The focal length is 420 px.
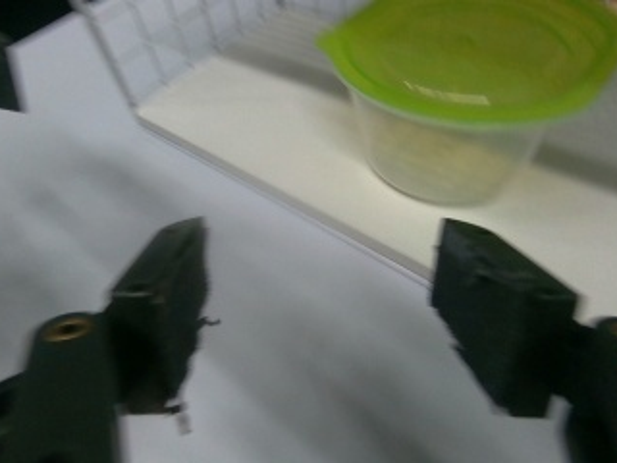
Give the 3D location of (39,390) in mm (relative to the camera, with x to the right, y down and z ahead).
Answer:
(-36, 21, 53)

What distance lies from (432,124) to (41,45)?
391 millimetres

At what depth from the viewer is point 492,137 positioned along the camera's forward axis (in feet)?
0.521

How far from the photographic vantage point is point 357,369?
6.59 inches

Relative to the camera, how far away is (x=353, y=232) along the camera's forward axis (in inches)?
7.75

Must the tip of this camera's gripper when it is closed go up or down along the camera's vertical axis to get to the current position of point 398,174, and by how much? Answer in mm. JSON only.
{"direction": "up", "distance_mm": 32}

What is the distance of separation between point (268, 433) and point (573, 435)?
11.4 cm

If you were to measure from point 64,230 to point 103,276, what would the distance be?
0.152 ft

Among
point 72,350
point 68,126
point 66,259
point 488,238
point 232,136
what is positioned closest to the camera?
point 72,350

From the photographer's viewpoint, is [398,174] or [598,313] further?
[398,174]

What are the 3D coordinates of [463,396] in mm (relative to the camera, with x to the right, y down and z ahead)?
(57, 61, 158)

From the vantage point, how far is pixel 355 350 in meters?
0.172

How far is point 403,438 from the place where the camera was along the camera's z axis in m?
0.151

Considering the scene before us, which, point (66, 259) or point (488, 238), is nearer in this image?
point (488, 238)

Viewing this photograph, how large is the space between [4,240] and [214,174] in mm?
125

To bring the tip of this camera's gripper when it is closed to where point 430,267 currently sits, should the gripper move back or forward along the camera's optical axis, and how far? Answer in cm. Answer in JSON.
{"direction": "forward", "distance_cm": 6.4}

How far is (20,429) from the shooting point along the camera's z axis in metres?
0.047

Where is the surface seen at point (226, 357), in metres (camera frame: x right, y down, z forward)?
(-0.035, 0.053, 0.174)

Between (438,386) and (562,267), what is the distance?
6.8cm

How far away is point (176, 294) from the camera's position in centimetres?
7.4

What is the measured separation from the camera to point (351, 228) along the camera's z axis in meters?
0.195

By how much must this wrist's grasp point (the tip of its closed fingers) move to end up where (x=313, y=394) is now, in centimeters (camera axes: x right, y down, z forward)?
(0.1, 5.7, 5.0)

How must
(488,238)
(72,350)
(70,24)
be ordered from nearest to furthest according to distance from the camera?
(72,350) → (488,238) → (70,24)

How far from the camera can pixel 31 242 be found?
0.223m

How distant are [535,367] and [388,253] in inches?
4.55

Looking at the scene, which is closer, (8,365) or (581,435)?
(581,435)

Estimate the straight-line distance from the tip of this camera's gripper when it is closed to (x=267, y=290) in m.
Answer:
0.085
